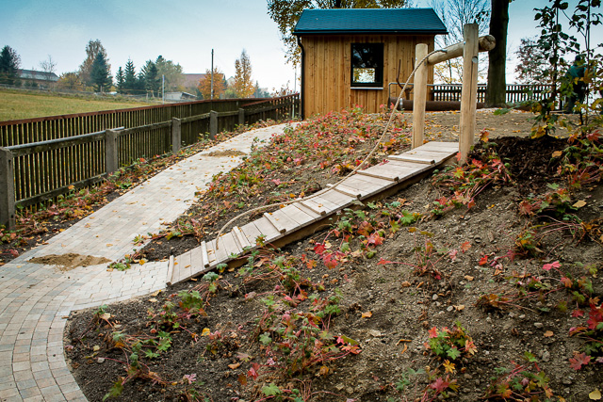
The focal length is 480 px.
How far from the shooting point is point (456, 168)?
552 centimetres

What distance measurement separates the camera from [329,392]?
3.12 metres

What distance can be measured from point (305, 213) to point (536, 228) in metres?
2.70

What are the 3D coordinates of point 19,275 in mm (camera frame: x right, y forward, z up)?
(-3509, 5969, -926)

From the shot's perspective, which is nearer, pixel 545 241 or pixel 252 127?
pixel 545 241

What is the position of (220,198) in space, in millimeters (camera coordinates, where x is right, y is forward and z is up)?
(-1467, 8641, 51)

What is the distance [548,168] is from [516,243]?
1.45 meters

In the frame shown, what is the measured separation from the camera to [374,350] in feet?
11.1

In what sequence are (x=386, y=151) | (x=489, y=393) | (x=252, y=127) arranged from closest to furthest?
(x=489, y=393) → (x=386, y=151) → (x=252, y=127)

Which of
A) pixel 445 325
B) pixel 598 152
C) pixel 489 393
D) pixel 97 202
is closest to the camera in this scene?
pixel 489 393

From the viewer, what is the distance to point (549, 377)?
273cm

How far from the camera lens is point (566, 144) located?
4887mm

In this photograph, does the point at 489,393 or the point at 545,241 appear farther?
the point at 545,241

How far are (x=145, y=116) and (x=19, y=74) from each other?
24.7 m

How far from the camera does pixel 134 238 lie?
7.28 metres

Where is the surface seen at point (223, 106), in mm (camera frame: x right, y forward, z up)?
(-3014, 18609, 3653)

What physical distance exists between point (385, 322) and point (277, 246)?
83.9 inches

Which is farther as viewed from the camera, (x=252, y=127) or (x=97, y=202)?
(x=252, y=127)

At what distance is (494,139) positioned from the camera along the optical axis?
5.78 metres

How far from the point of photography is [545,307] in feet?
10.4

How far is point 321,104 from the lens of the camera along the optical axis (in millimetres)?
17688

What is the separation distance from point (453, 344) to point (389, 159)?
406cm

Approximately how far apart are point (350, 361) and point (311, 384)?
1.08 feet
